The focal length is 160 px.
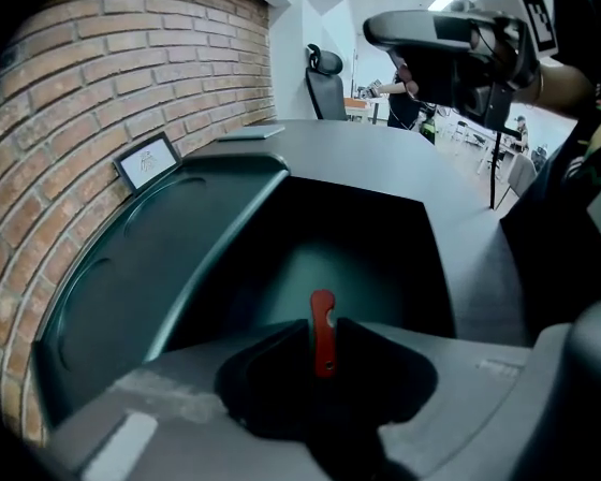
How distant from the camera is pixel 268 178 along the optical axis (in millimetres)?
124

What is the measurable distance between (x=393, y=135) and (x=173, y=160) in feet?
2.287

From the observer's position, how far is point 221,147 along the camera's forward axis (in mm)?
444

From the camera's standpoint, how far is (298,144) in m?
0.394

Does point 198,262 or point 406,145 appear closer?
point 198,262

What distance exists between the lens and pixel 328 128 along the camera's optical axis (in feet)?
1.718

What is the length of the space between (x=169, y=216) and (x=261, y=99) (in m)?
0.934

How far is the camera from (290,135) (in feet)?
1.514

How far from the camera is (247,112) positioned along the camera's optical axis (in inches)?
24.98

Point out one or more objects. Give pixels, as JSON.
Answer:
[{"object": "red utility knife", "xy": [322, 329]}]

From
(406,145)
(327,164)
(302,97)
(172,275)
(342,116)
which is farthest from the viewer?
(342,116)

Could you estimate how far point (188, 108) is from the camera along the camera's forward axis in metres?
0.382

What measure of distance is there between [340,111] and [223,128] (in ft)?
2.501

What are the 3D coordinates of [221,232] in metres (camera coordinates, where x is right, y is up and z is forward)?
(-0.046, 0.005, 0.091)

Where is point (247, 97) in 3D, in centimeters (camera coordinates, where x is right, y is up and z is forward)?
(-26.3, 66.3, 59.7)

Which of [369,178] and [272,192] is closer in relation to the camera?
[272,192]

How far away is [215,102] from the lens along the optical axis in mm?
462

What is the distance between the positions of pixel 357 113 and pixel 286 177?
1605mm
